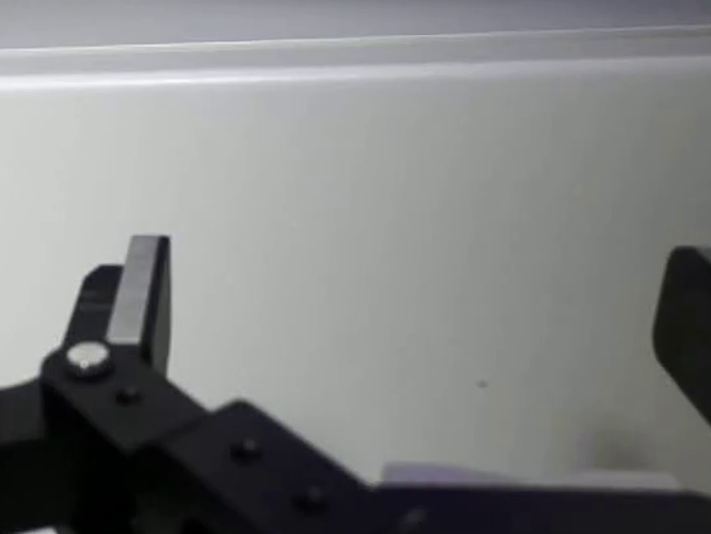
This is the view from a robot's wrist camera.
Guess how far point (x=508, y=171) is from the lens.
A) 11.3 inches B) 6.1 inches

A

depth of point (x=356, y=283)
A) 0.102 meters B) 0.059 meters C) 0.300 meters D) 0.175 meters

C

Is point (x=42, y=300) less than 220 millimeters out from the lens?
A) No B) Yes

A

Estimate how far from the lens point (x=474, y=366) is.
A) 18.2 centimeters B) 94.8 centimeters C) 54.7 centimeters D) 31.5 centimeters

D

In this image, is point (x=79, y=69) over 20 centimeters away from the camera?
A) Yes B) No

A

